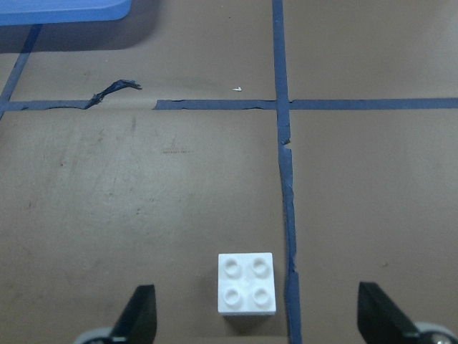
gripper tip distance to the blue tray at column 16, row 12	31.2 cm
the white block forward distance from tips along the gripper's pointing direction	2.8 cm
end effector lateral offset to the white block	left: 0.3 cm
